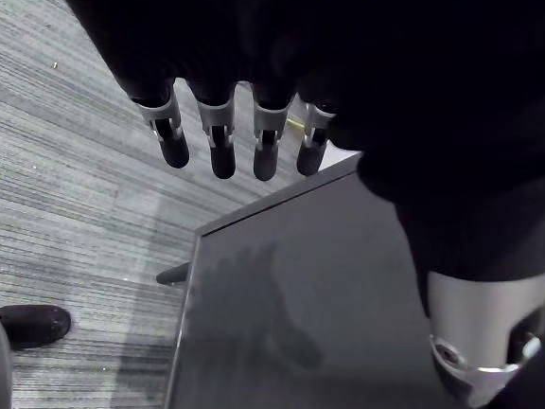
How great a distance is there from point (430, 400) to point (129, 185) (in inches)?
25.55

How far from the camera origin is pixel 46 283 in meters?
0.520

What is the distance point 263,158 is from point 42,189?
1.916 feet

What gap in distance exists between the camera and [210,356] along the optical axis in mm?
339

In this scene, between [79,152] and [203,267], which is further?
[79,152]

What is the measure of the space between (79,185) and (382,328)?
24.45 inches

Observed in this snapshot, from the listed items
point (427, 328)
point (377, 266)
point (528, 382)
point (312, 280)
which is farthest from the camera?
point (312, 280)

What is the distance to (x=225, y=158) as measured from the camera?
156mm

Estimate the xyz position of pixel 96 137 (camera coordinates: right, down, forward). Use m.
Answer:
(-0.374, -0.142, 0.623)

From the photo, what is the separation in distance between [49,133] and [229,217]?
44.9cm

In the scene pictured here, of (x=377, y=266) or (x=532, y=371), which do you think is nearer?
(x=532, y=371)

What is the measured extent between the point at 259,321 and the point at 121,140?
54.9 cm

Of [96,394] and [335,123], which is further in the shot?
[96,394]

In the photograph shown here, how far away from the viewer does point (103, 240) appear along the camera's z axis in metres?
0.585

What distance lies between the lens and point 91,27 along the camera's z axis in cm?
6.8

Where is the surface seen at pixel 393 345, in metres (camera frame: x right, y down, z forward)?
(0.077, 0.090, 0.180)

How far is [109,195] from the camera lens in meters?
0.611

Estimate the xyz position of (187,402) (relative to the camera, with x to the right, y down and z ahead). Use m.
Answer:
(-0.103, 0.241, 0.343)

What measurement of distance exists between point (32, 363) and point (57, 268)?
160 millimetres

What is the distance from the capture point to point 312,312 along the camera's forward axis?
0.241 m

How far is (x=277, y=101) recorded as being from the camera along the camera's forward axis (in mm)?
102

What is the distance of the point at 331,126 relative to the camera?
6.7 centimetres

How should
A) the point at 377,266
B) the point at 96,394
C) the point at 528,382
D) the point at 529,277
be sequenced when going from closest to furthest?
the point at 529,277 → the point at 528,382 → the point at 377,266 → the point at 96,394
